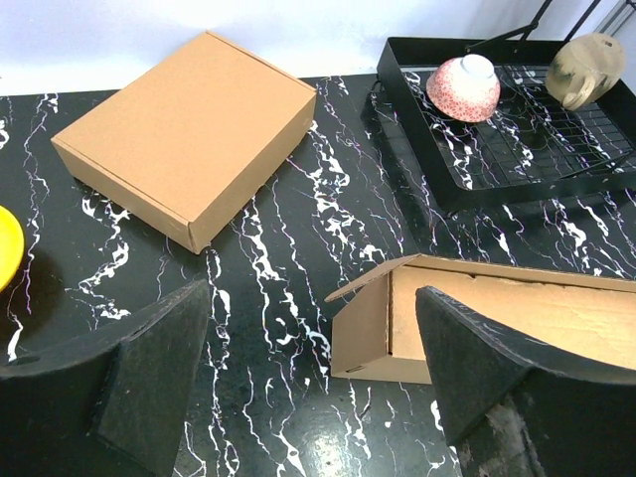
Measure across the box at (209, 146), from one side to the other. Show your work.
True span ~ 19.4 cm
Edge pixels: (136, 80), (256, 188)
Apparent span = sqrt((256 - 136)**2 + (188 - 80)**2) = 161 px
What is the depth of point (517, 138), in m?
0.630
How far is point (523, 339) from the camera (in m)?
0.093
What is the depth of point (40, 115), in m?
0.491
